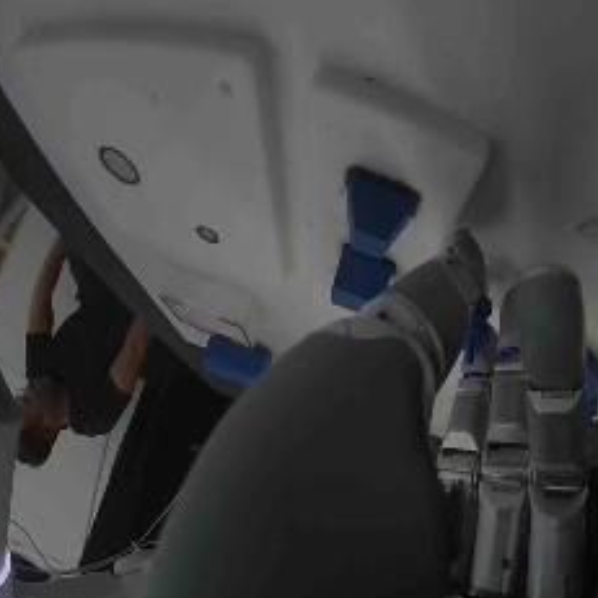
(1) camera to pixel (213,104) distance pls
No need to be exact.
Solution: Maybe 108 mm.
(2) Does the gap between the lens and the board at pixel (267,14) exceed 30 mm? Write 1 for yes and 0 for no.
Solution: 1
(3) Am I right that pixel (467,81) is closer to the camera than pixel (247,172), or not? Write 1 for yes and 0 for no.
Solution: 1
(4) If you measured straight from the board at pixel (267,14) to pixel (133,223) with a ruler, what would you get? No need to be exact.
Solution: Around 145 mm.
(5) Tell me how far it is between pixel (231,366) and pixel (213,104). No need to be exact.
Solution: Straight line: 231 mm.
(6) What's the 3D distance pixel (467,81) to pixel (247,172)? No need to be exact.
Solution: Roughly 80 mm.
